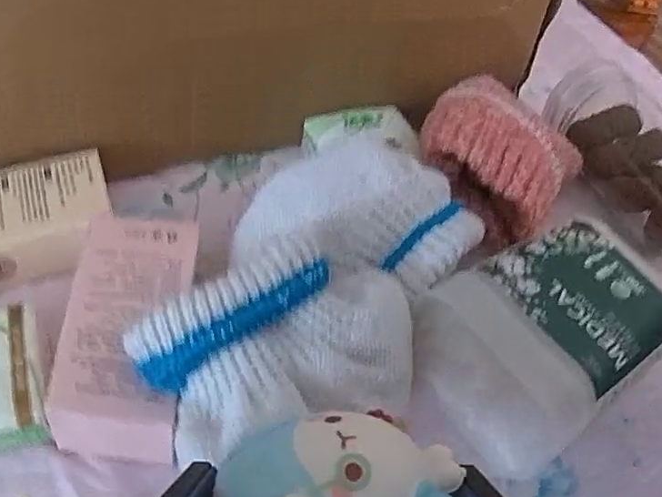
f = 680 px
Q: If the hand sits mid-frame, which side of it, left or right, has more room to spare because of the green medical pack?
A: left
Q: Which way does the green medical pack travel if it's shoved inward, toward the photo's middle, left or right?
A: left
